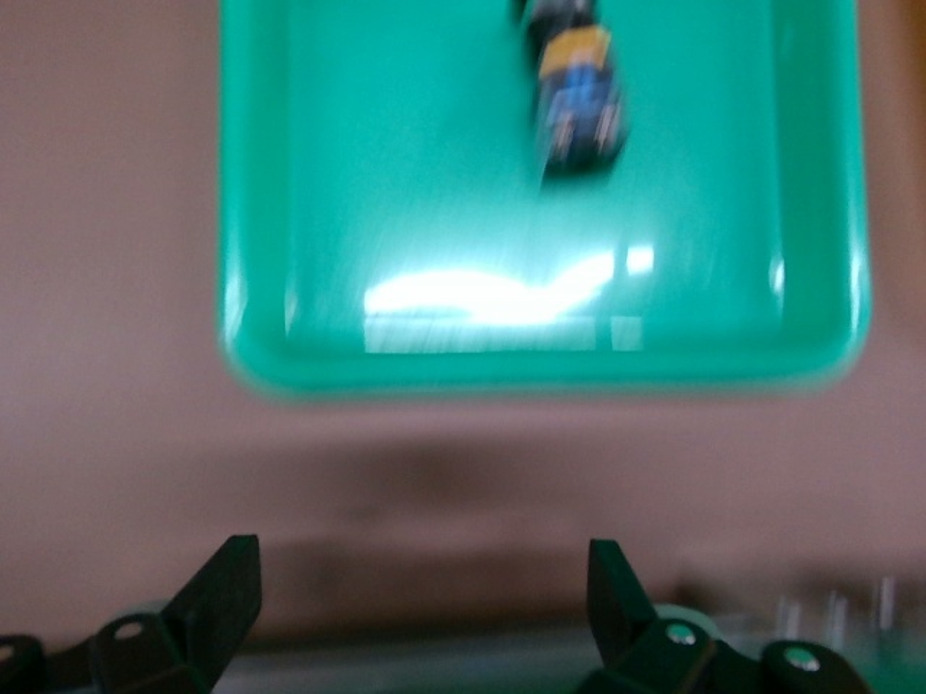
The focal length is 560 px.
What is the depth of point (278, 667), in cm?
21.8
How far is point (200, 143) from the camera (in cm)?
24.6
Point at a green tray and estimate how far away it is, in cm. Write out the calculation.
Position in the image: (402, 253)
Edges: (222, 198), (864, 198)
Apparent size = 864 - 222 = 642 px
Actual size ≈ 25.3 cm
Distance = focal length × actual size / apparent size = 560 × 25.3 / 642 = 22.1 cm
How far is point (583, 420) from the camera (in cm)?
23.8
